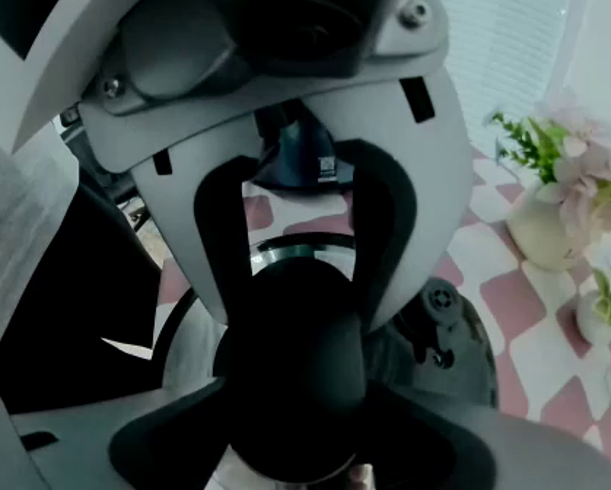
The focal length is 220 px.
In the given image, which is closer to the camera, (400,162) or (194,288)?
(400,162)

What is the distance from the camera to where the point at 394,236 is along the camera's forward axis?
0.089 metres

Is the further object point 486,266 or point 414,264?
point 486,266

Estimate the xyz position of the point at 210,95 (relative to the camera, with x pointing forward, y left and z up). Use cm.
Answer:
(6.0, 2.9, 4.8)

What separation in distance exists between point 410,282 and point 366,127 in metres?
0.070

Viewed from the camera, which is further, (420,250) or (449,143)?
(420,250)

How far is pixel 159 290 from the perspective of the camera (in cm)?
20.7

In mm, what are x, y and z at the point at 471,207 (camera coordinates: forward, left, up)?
(260, -222, 55)

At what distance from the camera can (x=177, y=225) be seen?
89 millimetres

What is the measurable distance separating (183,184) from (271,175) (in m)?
0.188

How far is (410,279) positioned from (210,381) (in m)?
0.098

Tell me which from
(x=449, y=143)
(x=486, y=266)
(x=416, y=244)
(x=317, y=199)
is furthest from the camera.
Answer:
(x=317, y=199)

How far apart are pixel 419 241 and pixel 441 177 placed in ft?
0.089

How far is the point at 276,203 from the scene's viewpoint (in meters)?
0.281

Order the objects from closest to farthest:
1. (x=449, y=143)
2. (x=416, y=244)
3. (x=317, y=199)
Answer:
(x=449, y=143) → (x=416, y=244) → (x=317, y=199)

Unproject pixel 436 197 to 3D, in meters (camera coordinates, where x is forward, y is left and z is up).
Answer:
(0.077, -0.049, 0.019)

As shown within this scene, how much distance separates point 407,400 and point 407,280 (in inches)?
2.17

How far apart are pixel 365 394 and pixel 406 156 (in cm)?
8.7

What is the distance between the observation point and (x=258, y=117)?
0.070m

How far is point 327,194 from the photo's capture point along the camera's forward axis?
0.286 meters

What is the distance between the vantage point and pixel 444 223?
8.2cm

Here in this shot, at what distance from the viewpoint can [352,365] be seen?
0.251 feet

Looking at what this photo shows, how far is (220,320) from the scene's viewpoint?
112 millimetres
